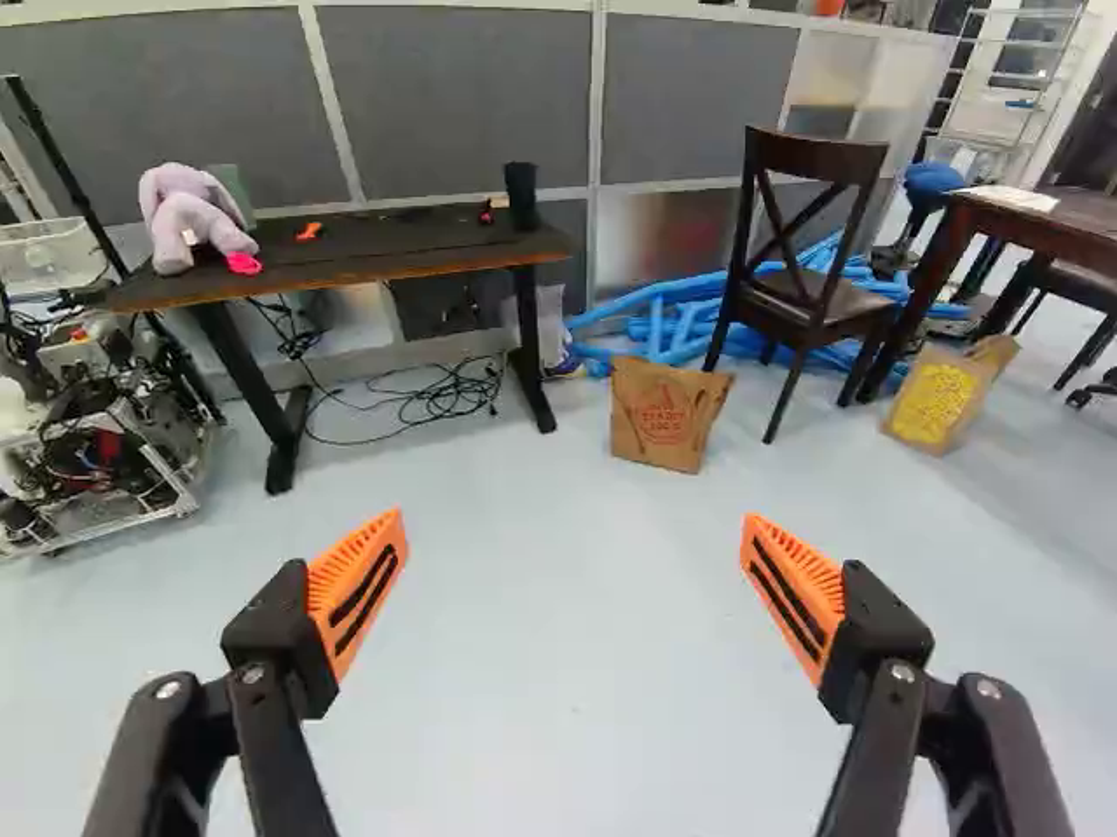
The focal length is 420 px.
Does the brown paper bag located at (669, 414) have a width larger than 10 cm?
yes
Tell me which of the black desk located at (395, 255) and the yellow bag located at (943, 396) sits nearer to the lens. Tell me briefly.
That would be the black desk.
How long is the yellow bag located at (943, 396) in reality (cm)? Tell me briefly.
Roughly 40.9 cm at its longest.
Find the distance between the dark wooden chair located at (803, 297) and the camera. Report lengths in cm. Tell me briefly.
120.1 cm or so.
